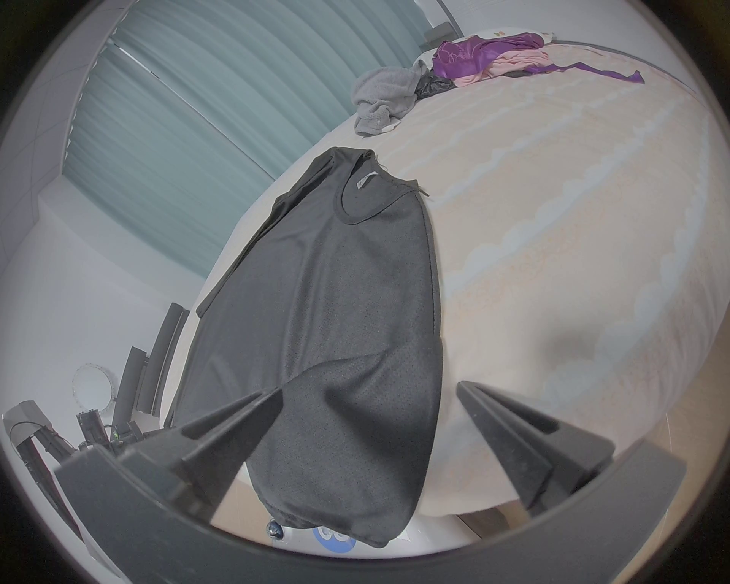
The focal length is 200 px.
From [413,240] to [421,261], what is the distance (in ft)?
0.073

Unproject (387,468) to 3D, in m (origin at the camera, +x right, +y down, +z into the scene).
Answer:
(0.011, 0.085, 0.075)

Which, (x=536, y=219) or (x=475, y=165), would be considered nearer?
(x=536, y=219)

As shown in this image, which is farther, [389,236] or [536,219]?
[389,236]

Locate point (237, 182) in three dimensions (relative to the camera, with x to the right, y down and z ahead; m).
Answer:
(-1.091, -0.935, 1.372)

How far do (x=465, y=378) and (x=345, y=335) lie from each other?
0.262 feet

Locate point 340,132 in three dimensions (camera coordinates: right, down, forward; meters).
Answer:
(-0.102, -0.670, 0.686)

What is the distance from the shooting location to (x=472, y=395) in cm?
6.9

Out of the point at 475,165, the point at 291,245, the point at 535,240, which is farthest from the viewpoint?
the point at 291,245

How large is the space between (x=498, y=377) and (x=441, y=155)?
21.3cm

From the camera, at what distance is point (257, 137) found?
1.134m

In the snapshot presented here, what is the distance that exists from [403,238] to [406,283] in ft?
0.134

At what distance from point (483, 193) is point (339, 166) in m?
0.289

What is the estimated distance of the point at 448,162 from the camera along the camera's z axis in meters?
0.166

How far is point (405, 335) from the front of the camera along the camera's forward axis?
105 millimetres

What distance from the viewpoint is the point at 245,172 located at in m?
1.324

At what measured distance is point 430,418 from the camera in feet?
0.256

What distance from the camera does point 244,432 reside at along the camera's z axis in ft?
0.197

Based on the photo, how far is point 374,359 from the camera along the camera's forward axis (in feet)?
0.350

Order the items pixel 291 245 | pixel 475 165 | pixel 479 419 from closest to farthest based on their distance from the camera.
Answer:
pixel 479 419
pixel 475 165
pixel 291 245

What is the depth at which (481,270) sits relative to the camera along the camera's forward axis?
4.00 inches

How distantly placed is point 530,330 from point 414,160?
0.215 meters

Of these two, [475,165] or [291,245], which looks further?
[291,245]
